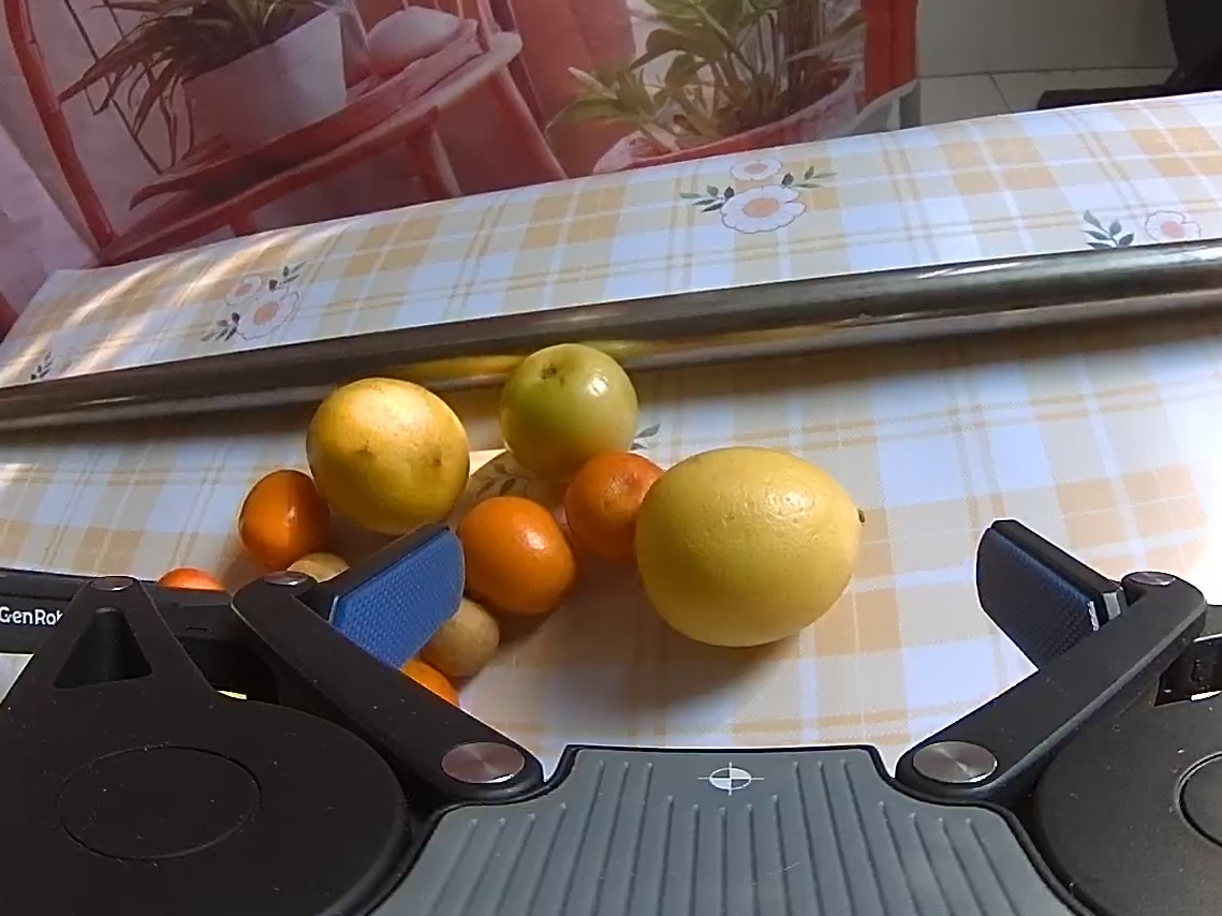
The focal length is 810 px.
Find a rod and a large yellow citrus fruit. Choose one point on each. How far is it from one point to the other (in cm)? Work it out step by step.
Rod: pixel (1213, 275), depth ~ 26.3 cm
Large yellow citrus fruit: pixel (748, 536), depth ~ 19.7 cm
Gap in the image plane ~ 19.5 cm
Depth gap = 26.3 - 19.7 = 6.6 cm
Total distance = sqrt(gap in the image plane**2 + depth gap**2) = sqrt(19.5**2 + 6.6**2) = 20.6 cm
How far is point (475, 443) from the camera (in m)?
0.297
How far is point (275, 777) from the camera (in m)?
0.050
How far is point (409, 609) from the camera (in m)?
0.107
